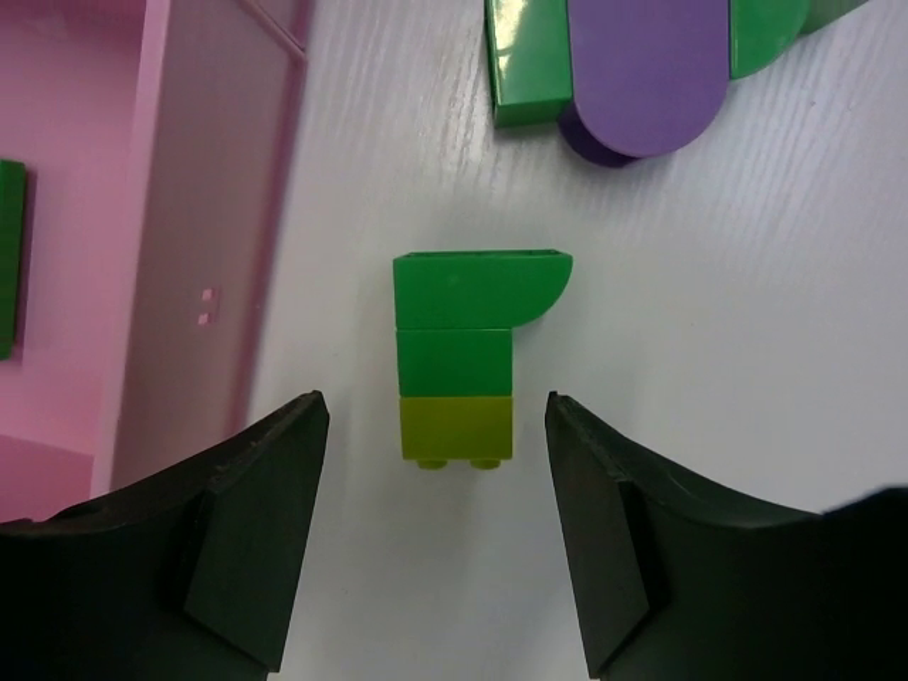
Which object is more distant from the gripper's fingertips, the green brick at (10, 170) or the green lego at (528, 34)?
A: the green lego B: the green brick
Answer: B
Gripper stays still; the wide pink container at (149, 112) moves. Left or right in the image to align?
A: right B: left
Answer: A
Does moving the wide pink container at (149, 112) to where the green brick at (10, 170) is mean moving it farther from the camera or closer to the camera?
A: farther B: closer
Answer: A
